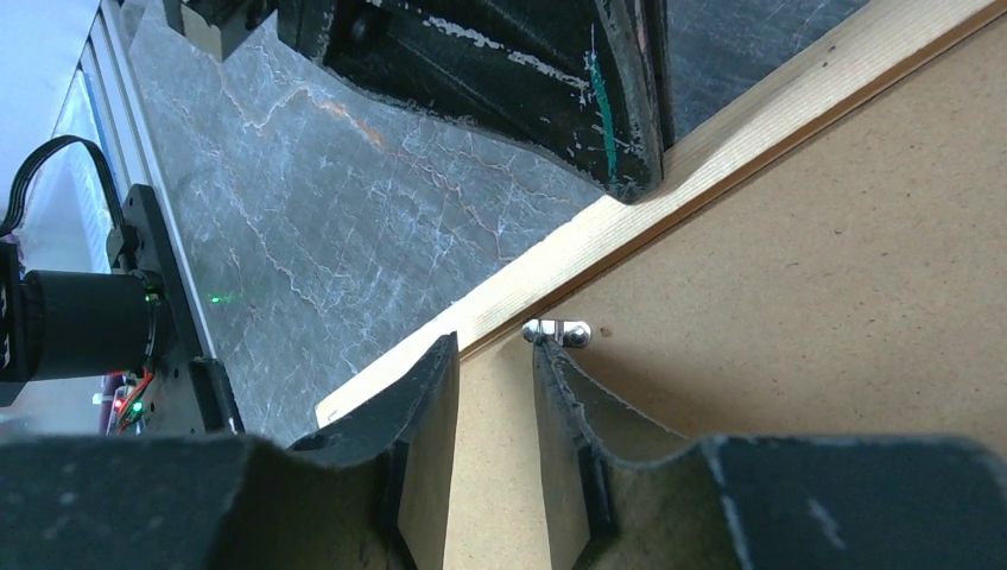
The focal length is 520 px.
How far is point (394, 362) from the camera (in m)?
0.184
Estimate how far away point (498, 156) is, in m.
0.182
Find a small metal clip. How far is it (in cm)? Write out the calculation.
Pixel: (568, 331)
Edges: (521, 331), (590, 335)
Apparent span = √((590 − 521)² + (335 − 331)²) = 69 px
True span ≈ 2.1 cm
Distance = focal length × true span ÷ apparent span = 520 × 2.1 ÷ 69 = 15.8 cm
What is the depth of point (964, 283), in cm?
10.0
